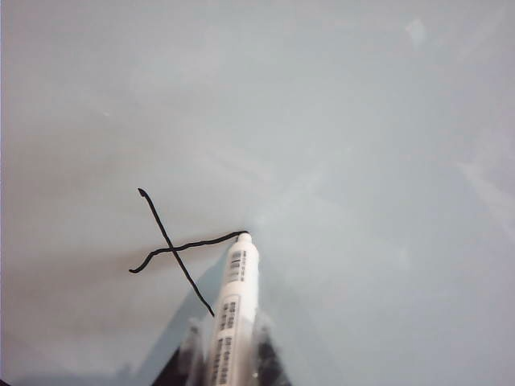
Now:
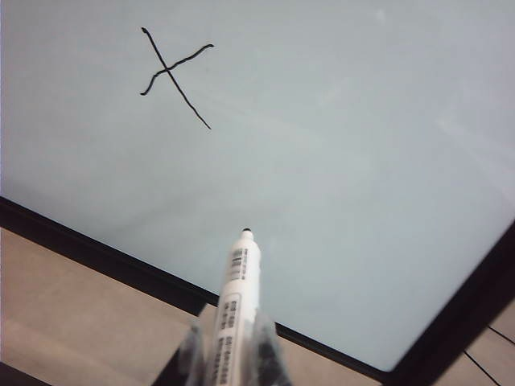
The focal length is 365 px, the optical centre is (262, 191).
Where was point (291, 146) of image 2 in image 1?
out of view
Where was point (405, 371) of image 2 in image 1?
out of view
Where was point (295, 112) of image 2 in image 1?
[368, 345]
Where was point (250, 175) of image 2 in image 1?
out of view
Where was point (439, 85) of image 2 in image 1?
out of view
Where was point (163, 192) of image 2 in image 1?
out of view
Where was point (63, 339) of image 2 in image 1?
out of view
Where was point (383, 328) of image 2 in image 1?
out of view
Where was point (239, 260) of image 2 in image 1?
moved
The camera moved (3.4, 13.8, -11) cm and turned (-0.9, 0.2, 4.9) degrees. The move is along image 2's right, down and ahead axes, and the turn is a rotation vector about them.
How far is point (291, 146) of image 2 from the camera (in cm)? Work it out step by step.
Same point in image 1: out of view, so can't triangulate
Depth by eye ≈ 31.6 cm
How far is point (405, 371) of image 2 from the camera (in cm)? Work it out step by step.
Same point in image 1: out of view, so can't triangulate
Depth by eye ≈ 38.2 cm
